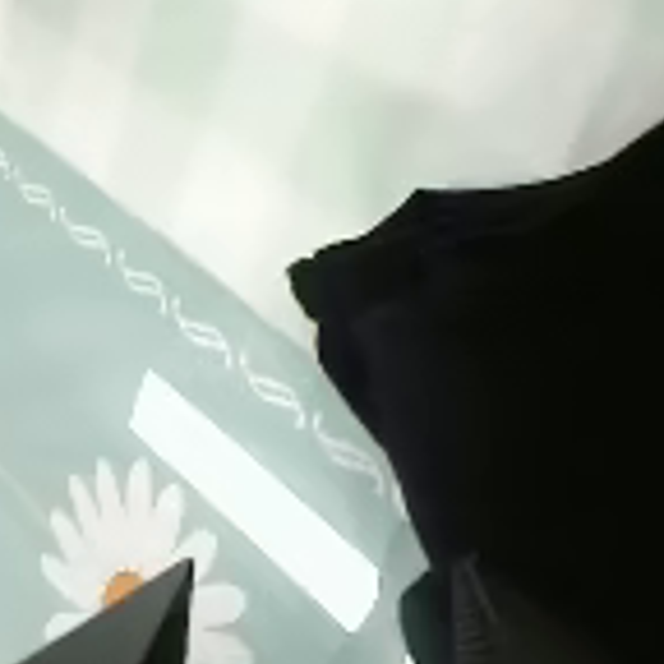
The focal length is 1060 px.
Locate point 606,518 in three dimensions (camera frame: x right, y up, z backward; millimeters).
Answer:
(67, -46, -259)

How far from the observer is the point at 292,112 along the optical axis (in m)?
0.331

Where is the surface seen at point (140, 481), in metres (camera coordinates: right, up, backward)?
(-0.072, -0.057, -0.395)

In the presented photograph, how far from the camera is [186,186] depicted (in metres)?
0.367

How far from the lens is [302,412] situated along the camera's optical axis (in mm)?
335

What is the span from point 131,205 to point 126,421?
0.266ft

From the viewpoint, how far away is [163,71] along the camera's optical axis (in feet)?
1.220

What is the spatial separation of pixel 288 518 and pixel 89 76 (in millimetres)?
185

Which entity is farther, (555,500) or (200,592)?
(200,592)

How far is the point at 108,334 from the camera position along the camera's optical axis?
403mm

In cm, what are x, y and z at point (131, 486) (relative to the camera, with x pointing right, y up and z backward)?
(-7.6, -5.9, -39.9)

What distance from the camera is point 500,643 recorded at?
6.35 inches

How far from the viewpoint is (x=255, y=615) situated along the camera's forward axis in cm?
35.5

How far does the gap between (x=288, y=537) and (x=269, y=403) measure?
0.145 ft

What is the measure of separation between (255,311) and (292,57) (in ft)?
0.264

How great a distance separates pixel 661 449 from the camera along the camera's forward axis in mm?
255

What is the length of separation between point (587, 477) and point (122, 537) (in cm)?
20.9

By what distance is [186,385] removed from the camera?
373mm

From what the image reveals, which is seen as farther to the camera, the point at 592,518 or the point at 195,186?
the point at 195,186

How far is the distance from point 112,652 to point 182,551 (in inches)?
9.43
